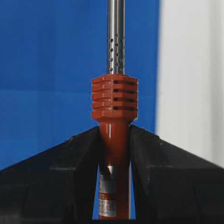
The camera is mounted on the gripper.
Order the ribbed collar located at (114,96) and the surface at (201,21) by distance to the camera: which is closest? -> The ribbed collar located at (114,96).
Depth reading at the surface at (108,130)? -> Roughly 0.149 m.
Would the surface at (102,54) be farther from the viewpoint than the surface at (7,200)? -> Yes.
